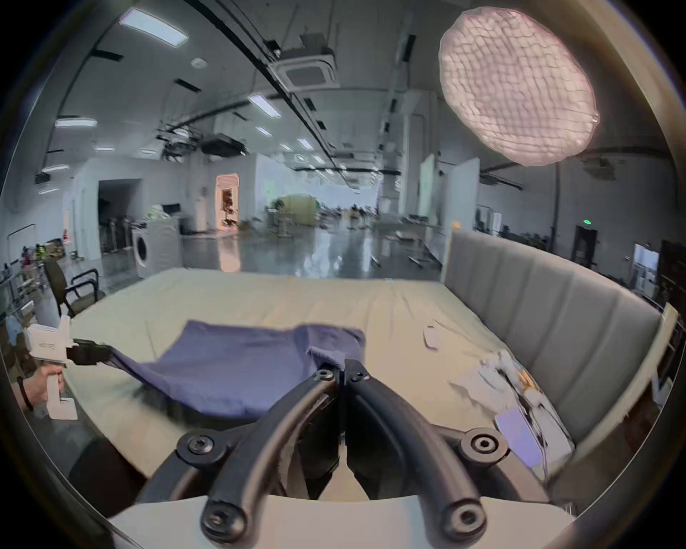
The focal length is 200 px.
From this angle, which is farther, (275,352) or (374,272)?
(374,272)

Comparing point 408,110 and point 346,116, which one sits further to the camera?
point 346,116

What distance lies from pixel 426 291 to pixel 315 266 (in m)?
2.391

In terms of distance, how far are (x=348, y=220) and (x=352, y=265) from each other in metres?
4.248

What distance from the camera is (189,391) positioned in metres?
0.338

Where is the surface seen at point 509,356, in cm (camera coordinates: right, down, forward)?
(50.5, 24.8, 44.8)

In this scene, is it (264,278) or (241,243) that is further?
(241,243)

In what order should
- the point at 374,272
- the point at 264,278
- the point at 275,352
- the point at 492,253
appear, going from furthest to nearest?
1. the point at 374,272
2. the point at 264,278
3. the point at 492,253
4. the point at 275,352

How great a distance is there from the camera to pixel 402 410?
0.065m

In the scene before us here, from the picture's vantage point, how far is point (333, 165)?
23.364 ft

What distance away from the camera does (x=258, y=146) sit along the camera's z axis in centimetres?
629.2

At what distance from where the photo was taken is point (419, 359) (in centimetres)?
53.6

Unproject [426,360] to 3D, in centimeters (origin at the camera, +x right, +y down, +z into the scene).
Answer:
(24.5, 25.1, 52.9)

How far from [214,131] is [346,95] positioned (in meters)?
4.977

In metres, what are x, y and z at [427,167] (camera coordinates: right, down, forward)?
(1.778, -2.267, 3.657)

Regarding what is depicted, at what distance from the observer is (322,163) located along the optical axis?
7112 mm

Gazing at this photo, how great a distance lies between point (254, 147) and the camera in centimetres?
626.8

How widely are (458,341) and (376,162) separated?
310.41 inches

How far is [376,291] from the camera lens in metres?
1.014

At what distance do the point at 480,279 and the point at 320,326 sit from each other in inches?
27.67

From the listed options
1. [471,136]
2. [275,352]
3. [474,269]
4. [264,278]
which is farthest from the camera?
[471,136]

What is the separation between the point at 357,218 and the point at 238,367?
23.096ft

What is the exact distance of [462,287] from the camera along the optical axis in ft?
2.993
